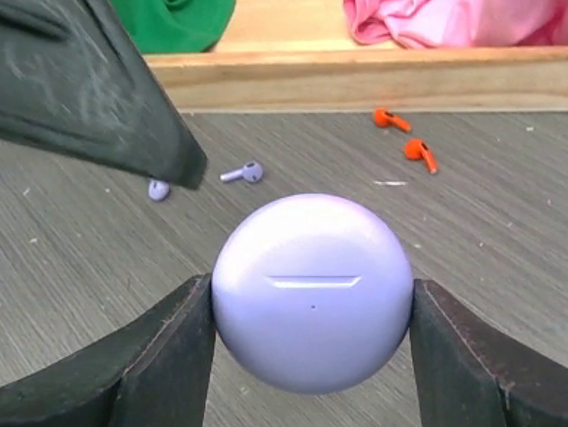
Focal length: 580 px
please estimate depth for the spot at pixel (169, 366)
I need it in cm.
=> About 10.5 cm
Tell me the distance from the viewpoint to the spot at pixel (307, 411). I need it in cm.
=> About 32.1 cm
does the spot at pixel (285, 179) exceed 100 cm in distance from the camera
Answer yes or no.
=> No
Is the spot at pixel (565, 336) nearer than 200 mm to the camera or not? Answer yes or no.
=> No
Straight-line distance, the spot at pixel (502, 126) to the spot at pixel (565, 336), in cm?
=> About 18.5 cm
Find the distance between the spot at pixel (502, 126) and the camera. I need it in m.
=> About 0.446 m
